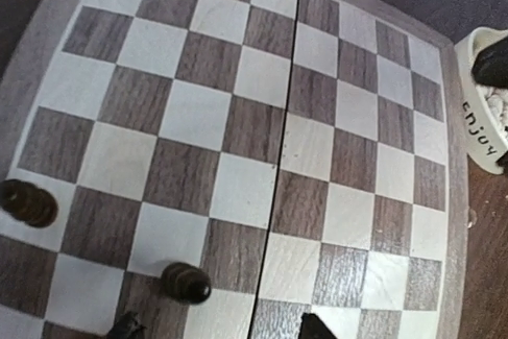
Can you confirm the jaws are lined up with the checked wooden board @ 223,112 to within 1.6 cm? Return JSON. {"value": false}
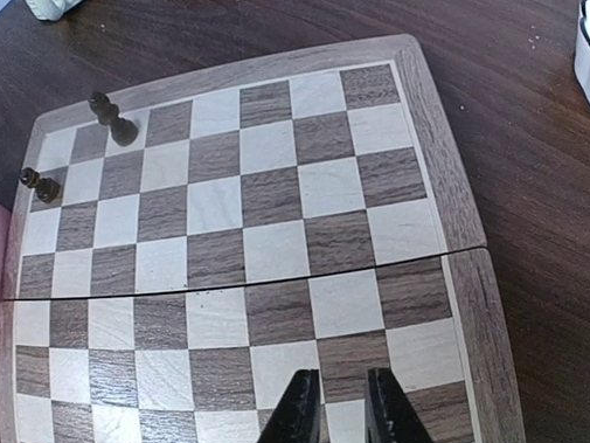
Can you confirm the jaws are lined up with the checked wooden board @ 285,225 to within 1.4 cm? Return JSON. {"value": false}
